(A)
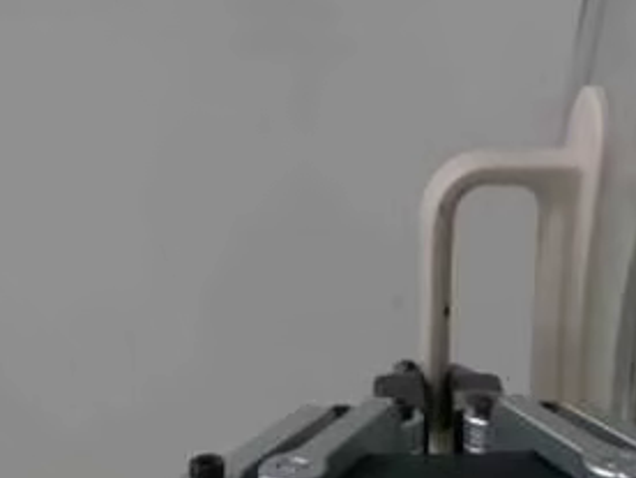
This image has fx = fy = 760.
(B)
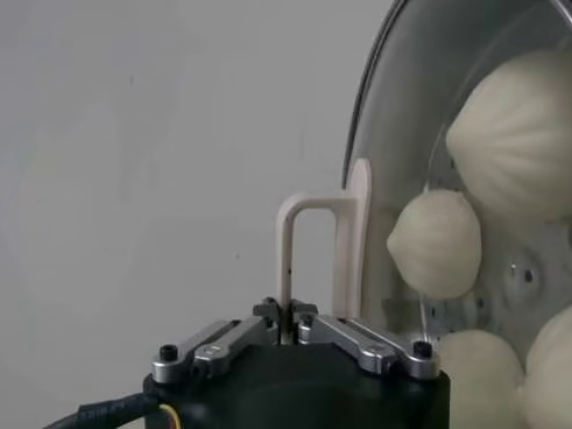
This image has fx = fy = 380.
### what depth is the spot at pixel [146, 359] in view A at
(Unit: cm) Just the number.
56.8

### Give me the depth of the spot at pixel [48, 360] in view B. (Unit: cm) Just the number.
52.3

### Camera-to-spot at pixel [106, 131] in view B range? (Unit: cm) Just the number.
46.9

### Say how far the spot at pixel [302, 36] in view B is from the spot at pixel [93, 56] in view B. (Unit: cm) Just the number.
25.4

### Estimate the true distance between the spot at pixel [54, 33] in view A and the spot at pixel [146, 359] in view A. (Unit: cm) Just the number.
23.5

